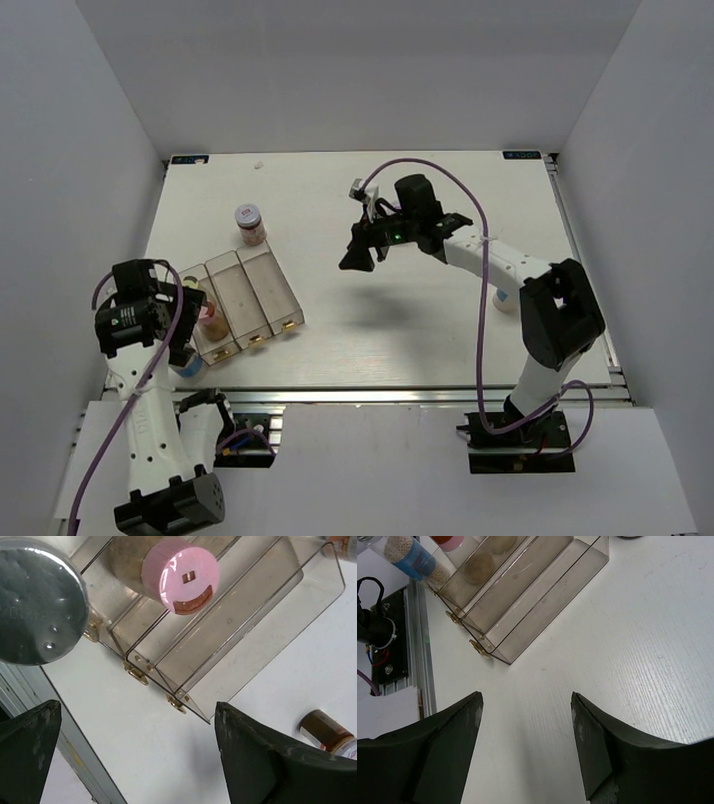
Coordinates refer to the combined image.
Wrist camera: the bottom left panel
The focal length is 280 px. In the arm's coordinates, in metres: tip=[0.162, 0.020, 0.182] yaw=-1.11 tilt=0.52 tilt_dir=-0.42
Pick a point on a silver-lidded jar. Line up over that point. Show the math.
Silver-lidded jar: pixel (20, 602)
Spot straight below the gripper: (88, 631)
Offset right in the picture ≈ -0.044 m
Offset up in the picture ≈ 0.057 m
Picture right, in the arm's axes = (cos(yaw), sin(yaw)) = (cos(-1.11), sin(-1.11)) = (0.445, -0.896)
Picture up, in the arm's axes = (-sin(yaw), cos(yaw)) = (0.896, 0.445)
Move = offset right × picture right + offset up × picture up = -0.044 × (0.445, -0.896) + 0.057 × (0.896, 0.445) = (0.031, 0.065) m
New position = tip + move = (0.162, 0.020) + (0.031, 0.065) = (0.193, 0.085) m
Length of the move = √(0.031² + 0.065²) = 0.072 m
Lined up before moving (within 0.02 m)? 0.072 ≥ 0.02, so no
